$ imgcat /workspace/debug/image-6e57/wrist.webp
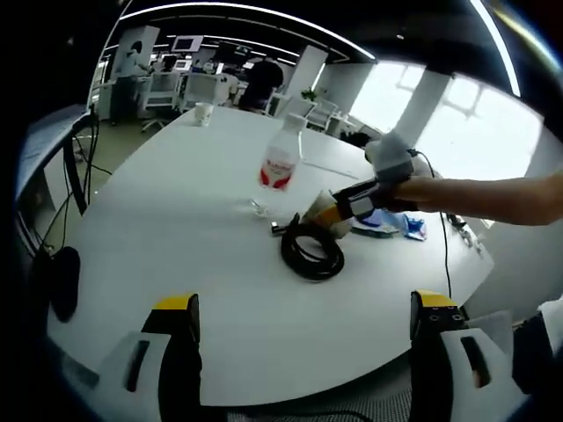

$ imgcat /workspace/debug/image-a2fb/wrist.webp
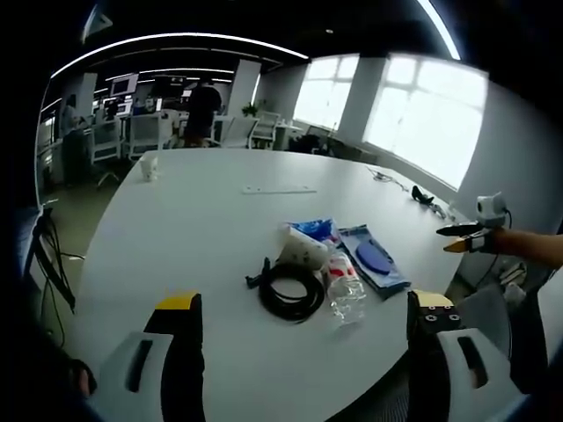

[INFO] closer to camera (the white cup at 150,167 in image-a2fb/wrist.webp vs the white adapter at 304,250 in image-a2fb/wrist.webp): The white adapter.
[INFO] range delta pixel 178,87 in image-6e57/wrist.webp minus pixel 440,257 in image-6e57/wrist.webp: 118.2 centimeters.
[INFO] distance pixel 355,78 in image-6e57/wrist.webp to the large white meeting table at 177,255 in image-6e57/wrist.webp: 558.2 centimeters.
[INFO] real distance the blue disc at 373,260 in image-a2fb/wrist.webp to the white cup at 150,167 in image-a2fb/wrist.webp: 73.2 centimeters.
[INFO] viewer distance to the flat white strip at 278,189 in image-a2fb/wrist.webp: 64.9 centimeters.
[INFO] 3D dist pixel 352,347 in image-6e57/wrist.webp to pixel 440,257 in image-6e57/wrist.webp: 50.2 centimeters.
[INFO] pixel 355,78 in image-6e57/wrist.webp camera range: 387.4 centimeters.
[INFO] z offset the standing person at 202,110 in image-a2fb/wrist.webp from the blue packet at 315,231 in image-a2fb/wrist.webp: 157.2 centimeters.
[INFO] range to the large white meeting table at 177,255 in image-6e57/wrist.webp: 20.3 centimeters.
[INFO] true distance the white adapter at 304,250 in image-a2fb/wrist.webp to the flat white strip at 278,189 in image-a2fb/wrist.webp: 37.5 centimeters.
